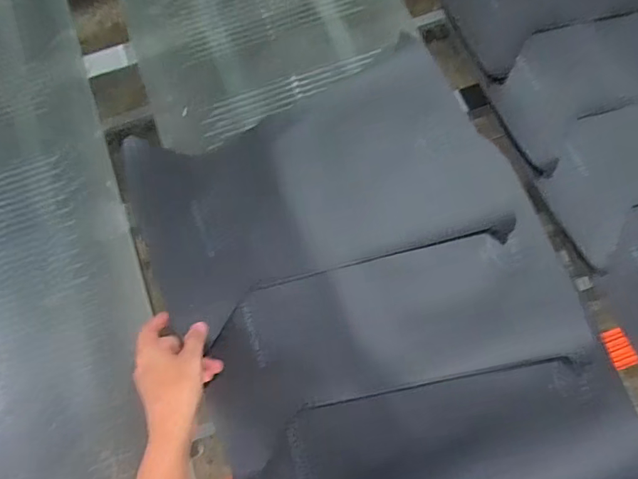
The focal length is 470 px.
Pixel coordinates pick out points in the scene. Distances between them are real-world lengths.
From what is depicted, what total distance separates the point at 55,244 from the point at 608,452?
27.50 inches

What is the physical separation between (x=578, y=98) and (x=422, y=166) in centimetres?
23.7

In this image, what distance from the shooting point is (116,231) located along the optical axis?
2.022ft

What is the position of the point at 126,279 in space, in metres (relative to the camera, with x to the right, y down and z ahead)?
(-0.239, 0.050, 0.591)

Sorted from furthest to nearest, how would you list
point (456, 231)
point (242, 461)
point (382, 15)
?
point (382, 15), point (456, 231), point (242, 461)

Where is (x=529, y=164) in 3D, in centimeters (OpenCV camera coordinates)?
(26.9, -9.6, 60.9)

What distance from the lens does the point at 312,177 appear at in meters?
0.635

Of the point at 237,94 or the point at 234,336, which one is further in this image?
the point at 237,94

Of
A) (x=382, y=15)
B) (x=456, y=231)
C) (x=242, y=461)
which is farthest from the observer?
(x=382, y=15)

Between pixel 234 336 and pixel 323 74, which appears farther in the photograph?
pixel 323 74

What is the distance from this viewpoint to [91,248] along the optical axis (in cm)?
61.2

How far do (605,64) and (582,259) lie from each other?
0.282 m

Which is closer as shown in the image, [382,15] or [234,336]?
[234,336]

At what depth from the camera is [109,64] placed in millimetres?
712

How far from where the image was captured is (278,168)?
2.076ft

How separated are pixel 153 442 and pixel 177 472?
0.033 metres

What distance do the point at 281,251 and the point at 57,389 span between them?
0.313m

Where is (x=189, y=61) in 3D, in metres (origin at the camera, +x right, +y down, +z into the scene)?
(-0.180, -0.247, 0.660)

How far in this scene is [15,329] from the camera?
0.583 meters

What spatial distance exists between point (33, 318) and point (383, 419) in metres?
0.443

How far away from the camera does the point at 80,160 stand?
63.5cm

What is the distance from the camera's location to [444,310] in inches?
23.07

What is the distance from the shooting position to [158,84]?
648 millimetres
